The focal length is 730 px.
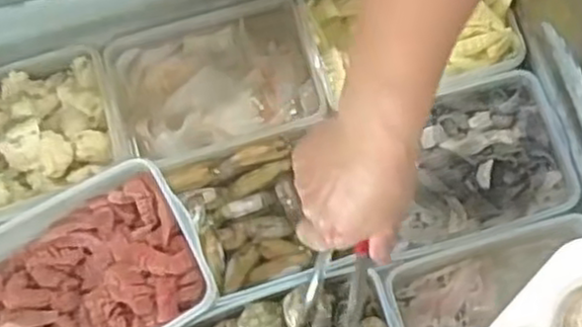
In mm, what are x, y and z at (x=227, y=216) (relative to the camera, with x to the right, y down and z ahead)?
(-52, 44, 613)

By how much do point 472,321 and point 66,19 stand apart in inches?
16.24

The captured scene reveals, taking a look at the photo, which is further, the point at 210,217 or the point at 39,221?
the point at 210,217

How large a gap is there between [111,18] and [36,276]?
0.707 feet

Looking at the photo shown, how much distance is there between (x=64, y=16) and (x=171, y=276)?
22.6 centimetres

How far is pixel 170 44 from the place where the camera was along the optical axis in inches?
26.26

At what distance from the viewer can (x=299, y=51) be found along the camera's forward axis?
65.1cm

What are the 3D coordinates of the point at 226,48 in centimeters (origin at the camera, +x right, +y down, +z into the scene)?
(-5.9, -10.6, 68.2)

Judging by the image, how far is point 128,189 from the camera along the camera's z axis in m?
0.554

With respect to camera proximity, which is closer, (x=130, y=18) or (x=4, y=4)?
(x=4, y=4)

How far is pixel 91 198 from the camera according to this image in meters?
0.556

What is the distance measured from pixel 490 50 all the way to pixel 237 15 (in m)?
0.225

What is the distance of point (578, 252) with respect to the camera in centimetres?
38.4

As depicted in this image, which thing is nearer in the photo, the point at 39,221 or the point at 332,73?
the point at 39,221

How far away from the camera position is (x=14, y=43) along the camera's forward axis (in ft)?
2.014

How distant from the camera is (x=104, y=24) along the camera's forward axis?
0.621 meters

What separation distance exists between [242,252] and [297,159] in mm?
157

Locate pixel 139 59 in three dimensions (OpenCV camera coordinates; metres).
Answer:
(-0.136, -0.093, 0.668)

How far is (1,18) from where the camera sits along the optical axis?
1.897 ft

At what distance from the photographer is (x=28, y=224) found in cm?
55.5

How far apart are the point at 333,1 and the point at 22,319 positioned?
0.360 metres
